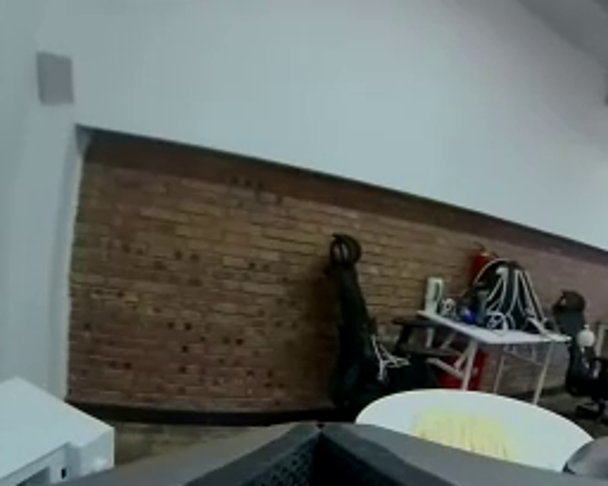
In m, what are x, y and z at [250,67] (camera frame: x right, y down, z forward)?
(-0.249, -0.812, 1.551)

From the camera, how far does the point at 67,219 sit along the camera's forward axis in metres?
1.423

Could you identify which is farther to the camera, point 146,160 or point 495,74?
point 495,74

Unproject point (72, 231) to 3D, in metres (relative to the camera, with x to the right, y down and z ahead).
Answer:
(-1.065, -0.058, 1.489)

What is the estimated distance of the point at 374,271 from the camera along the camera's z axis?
2.032 metres

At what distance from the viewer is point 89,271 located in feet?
5.016

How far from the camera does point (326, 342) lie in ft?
6.428

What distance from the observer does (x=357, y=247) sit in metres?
1.835

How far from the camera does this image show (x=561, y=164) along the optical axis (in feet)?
7.771

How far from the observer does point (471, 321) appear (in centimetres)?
192.5

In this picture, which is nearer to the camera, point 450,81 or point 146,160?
point 146,160

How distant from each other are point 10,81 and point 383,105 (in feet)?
5.406

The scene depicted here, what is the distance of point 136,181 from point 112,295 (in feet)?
1.799

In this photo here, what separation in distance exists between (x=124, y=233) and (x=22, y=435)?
3.920ft

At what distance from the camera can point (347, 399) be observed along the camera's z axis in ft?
4.971

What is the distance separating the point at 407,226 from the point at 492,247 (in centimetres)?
79.1

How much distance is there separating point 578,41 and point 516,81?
42.11 inches

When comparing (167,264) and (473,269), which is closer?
(167,264)

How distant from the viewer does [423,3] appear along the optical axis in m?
1.837

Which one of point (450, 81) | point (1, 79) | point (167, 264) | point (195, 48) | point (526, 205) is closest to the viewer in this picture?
point (1, 79)

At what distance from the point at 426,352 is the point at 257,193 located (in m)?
1.082

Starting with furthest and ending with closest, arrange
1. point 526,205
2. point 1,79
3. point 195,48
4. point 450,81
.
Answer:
point 526,205 → point 450,81 → point 195,48 → point 1,79

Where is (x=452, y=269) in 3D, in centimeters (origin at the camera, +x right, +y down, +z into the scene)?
(98.0, 17.2, 224.9)
